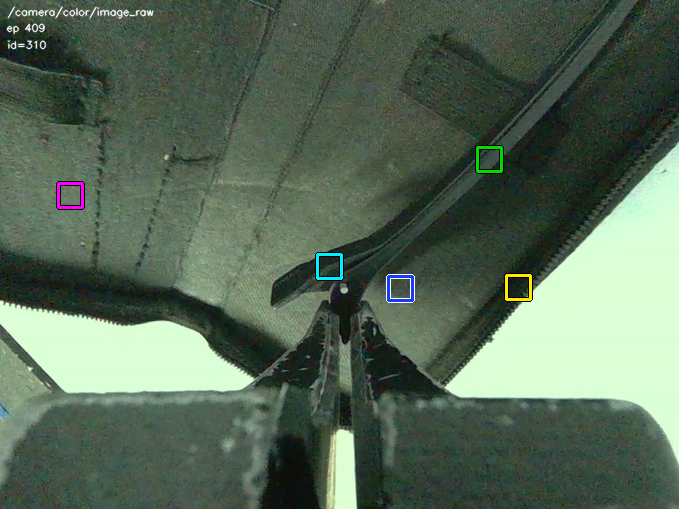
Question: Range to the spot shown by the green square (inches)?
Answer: 4.7 inches, roughly.

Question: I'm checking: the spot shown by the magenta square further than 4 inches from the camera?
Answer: Yep.

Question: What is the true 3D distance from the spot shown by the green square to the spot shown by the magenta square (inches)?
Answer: 5.3 inches or so.

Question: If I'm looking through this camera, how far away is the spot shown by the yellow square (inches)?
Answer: About 5.3 inches.

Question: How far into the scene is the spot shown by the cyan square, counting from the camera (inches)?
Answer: 4.9 inches, roughly.

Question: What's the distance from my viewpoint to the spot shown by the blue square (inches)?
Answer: Estimated at 5.8 inches.

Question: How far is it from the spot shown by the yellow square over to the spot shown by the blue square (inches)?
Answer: Estimated: 1.4 inches.

